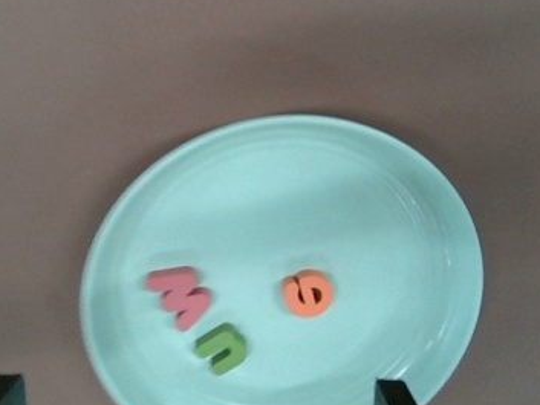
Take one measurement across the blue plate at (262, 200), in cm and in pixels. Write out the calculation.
Real size ≈ 19.5 cm
Edges: (81, 291), (481, 291)
Apparent size = 481 - 81 = 400 px
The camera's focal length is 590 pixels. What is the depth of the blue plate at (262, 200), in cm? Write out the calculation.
Depth = focal length · real size / apparent size = 590 · 19.5 / 400 = 28.8 cm
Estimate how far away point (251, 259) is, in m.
0.299
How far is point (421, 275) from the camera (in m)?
0.305
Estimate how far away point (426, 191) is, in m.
0.283
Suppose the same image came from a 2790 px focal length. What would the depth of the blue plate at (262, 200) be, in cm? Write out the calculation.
Depth = focal length · real size / apparent size = 2790 · 19.5 / 400 = 136.0 cm
